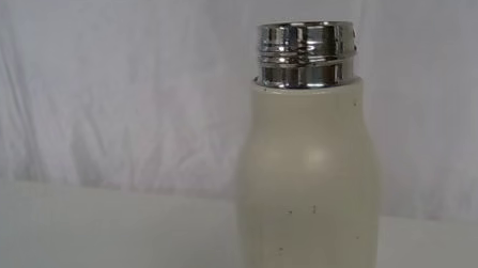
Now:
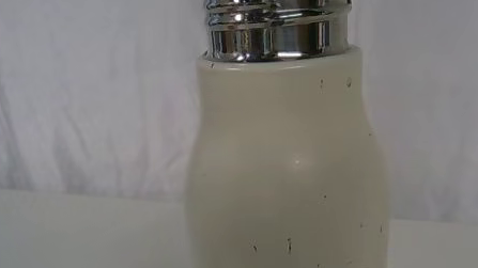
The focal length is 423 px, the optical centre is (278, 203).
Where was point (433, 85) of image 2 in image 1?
[422, 99]
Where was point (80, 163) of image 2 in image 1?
[96, 159]
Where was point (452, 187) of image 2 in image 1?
[437, 189]
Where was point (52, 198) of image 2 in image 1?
[71, 190]
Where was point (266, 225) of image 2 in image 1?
[308, 196]
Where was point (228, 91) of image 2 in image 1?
[287, 108]
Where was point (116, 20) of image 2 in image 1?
[138, 30]
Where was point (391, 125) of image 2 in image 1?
[385, 132]
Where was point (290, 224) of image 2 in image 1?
[323, 196]
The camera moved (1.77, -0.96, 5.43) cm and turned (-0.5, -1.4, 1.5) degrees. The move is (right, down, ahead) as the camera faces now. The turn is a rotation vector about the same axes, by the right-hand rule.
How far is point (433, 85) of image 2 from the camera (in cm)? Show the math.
In image 1: (422, 99)
Lens distortion: small
With the camera's turn undone = (422, 99) rotated by (0.5, 1.4, -1.5) degrees = (431, 90)
Disparity in y = 90 - 85 = 5 px, too small to triangulate
Depth ≈ 43.5 cm
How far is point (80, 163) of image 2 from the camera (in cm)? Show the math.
In image 1: (96, 159)
Lens distortion: small
With the camera's turn undone = (96, 159) rotated by (0.5, 1.4, -1.5) degrees = (107, 160)
Disparity in x = 107 - 80 = 27 px
Pixels from centre = 107 - 278 = -171 px
Depth = (focal length * move right - pixels from centre * move ahead) / disparity = (423 * 1.77 - (-171) * 5.43) / 27 = (748.71 - (-928.53)) / 27 = 1677.24 / 27 = 62.1 cm
